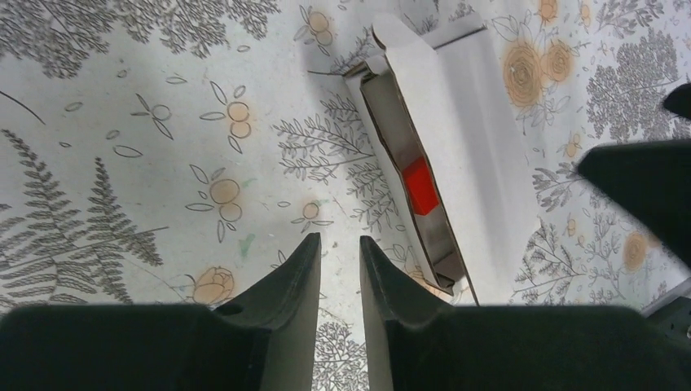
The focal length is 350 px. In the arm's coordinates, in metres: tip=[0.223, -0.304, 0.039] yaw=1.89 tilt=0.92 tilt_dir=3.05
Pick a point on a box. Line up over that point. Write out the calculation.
Box: at (430, 98)
Spot straight below the gripper: (311, 231)
Gap right in the image ~ 0.022 m
Gap up in the image ~ 0.058 m
Image right, in the arm's axes = (cos(yaw), sin(yaw)) = (cos(1.89), sin(1.89)) = (-0.314, 0.949)
Image up, in the arm's axes = (-sin(yaw), cos(yaw)) = (-0.949, -0.314)
Move = gap right * image right + gap up * image up = 0.022 * (-0.314, 0.949) + 0.058 * (-0.949, -0.314) = (-0.062, 0.003) m
New position = tip + move = (0.223, -0.304) + (-0.062, 0.003) = (0.161, -0.301) m
Length of the move = sqrt((-0.062)**2 + 0.003**2) = 0.062 m
Already lined up (within 0.02 m)? 0.062 >= 0.02, so no
